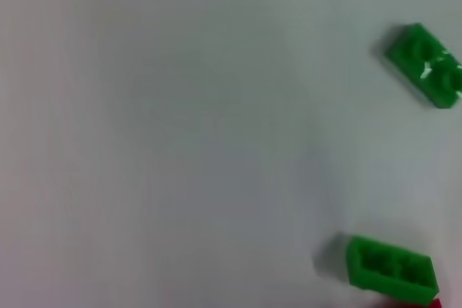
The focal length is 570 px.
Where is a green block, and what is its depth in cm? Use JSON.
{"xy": [416, 51], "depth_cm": 21.0}
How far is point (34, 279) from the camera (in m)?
0.198
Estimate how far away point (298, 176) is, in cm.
21.2
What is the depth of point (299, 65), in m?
0.212
